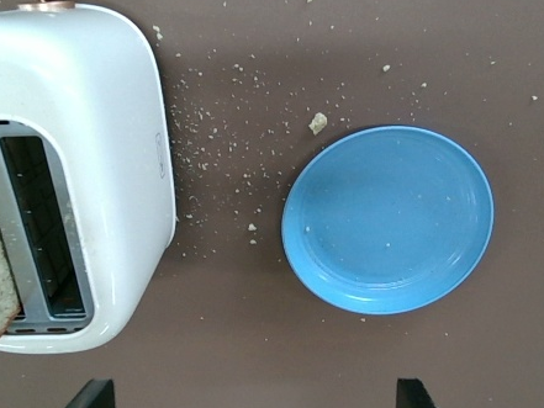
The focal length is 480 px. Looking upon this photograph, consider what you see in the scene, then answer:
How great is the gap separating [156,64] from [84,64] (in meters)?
0.124

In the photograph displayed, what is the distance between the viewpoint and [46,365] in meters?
0.553

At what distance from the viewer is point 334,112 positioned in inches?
16.67

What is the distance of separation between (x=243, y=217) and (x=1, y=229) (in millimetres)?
219

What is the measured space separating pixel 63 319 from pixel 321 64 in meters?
0.282

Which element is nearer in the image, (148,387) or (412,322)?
(412,322)

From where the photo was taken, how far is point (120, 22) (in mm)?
366

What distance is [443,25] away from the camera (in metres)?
0.391

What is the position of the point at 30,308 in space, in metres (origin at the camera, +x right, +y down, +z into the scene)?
(-0.164, 0.071, 0.327)

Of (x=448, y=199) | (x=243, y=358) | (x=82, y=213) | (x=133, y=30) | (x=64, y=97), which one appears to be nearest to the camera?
(x=64, y=97)

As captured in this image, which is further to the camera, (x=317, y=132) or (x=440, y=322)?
(x=440, y=322)

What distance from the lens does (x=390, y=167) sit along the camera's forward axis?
0.435m

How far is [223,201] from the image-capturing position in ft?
1.514

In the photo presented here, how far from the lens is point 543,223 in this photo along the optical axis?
465 mm

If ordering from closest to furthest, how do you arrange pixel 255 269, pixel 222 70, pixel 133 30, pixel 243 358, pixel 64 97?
pixel 64 97 → pixel 133 30 → pixel 222 70 → pixel 255 269 → pixel 243 358

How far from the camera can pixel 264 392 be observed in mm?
564

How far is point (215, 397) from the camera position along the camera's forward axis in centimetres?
56.9

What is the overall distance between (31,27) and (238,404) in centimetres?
46.7

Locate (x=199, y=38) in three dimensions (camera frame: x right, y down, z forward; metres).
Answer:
(-0.060, -0.137, 0.400)

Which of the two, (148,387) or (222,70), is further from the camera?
(148,387)

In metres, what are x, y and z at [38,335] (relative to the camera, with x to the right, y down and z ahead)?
(-0.160, 0.091, 0.331)

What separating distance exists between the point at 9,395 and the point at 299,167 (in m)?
0.448

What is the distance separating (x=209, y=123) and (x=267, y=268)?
0.523 ft
